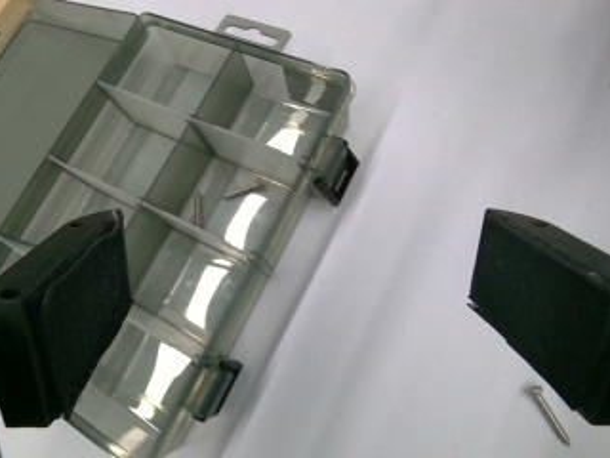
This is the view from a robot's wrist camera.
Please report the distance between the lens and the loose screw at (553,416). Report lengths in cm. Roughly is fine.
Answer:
Somewhere near 18 centimeters.
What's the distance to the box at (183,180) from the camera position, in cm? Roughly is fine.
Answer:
22 centimeters from the camera.
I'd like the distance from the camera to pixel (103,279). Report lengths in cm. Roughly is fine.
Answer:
Roughly 8 centimeters from the viewpoint.
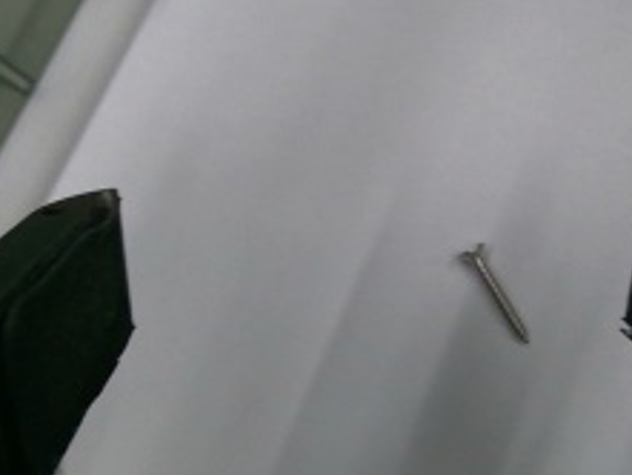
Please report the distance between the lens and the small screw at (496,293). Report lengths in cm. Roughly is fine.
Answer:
Somewhere near 14 centimeters.
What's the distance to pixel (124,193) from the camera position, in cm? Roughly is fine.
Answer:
17 centimeters from the camera.
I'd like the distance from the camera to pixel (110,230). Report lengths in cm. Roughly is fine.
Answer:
Roughly 9 centimeters from the viewpoint.
